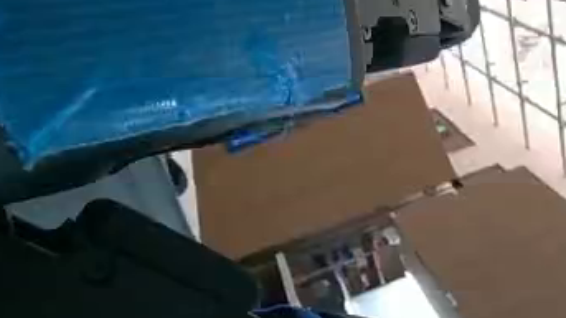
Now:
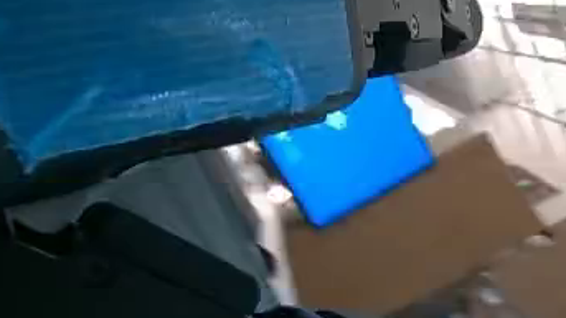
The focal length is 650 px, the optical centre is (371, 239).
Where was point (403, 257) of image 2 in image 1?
[313, 187]
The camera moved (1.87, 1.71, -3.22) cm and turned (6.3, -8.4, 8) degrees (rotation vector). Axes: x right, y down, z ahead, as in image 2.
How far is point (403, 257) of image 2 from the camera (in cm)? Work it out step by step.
Match in image 1: (313, 187)
Lens distortion: small
Corrected for the turn = (313, 187) rotated by (-6.3, 8.4, -8) degrees = (407, 260)
Disparity in x = 407 - 403 = 4 px, too small to triangulate
Depth: about 412.7 cm
